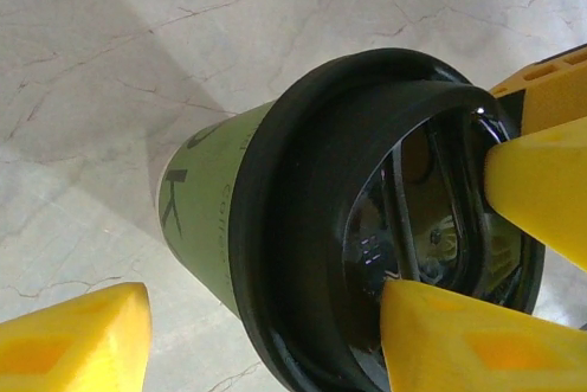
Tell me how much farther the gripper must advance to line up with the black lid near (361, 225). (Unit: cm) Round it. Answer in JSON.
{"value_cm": 1}
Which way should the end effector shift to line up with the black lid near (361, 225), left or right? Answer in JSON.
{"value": "right"}
